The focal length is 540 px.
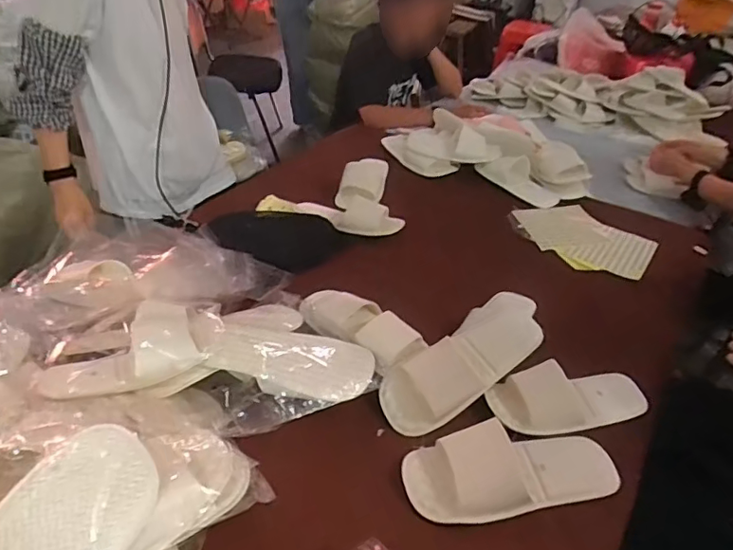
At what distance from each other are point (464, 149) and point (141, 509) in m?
1.095

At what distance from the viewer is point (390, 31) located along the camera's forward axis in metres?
1.992

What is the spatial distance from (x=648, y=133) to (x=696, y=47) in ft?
2.474

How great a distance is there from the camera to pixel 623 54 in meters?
2.317

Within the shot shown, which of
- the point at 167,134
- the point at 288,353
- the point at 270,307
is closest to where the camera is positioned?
the point at 288,353

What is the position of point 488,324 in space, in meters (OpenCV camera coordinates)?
(0.190, 0.077, 0.832)

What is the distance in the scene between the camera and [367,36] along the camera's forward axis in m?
1.937

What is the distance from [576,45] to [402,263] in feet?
5.841

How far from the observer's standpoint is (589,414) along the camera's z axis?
2.518ft

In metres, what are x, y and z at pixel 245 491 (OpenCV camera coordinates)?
(-0.136, 0.243, 0.610)

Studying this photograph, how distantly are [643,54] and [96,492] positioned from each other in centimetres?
249.4

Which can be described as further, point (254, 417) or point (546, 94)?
point (546, 94)

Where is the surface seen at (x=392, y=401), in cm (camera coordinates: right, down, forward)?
(3.7, 18.1, 77.3)

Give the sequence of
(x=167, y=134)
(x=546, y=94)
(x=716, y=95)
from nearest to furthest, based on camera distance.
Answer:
(x=167, y=134) → (x=546, y=94) → (x=716, y=95)

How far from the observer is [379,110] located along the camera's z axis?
1.855 meters

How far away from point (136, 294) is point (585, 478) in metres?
0.714

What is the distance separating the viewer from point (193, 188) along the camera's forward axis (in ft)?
4.449

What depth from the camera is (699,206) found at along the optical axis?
4.883 ft

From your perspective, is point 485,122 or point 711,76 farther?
point 711,76

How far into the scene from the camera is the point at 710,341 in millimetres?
1799

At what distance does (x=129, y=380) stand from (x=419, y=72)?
1.796m

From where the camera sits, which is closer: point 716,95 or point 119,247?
point 119,247

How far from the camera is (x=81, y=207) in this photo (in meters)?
1.184
